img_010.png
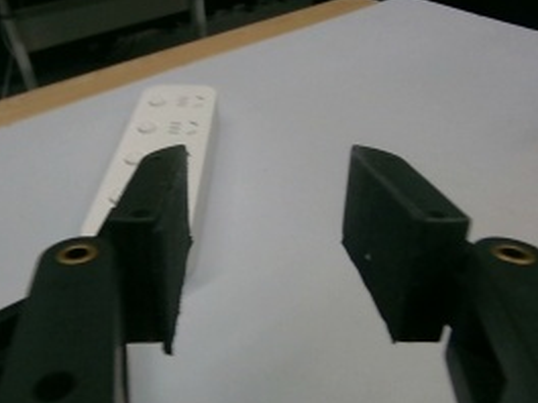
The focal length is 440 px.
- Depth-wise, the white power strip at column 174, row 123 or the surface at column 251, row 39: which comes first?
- the white power strip at column 174, row 123
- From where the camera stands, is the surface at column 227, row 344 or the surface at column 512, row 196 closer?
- the surface at column 227, row 344
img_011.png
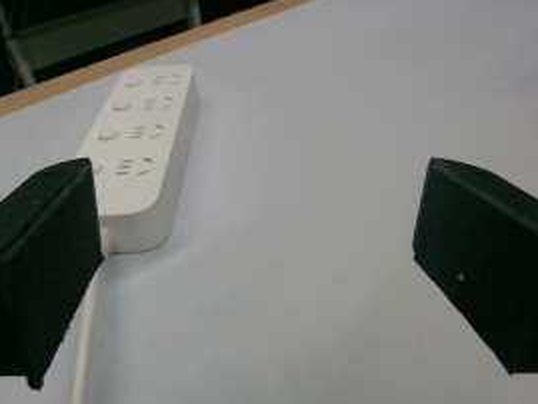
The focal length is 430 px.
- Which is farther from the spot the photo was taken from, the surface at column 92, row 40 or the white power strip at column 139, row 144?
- the surface at column 92, row 40
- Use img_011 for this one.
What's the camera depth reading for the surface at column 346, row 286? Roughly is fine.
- 23 centimeters
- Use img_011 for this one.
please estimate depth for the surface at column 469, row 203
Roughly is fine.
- 9 centimeters
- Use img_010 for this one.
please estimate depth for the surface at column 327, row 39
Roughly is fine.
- 57 centimeters
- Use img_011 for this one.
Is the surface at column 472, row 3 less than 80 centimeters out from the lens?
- yes
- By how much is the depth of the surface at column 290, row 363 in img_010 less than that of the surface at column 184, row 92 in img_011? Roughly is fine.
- 12 centimeters
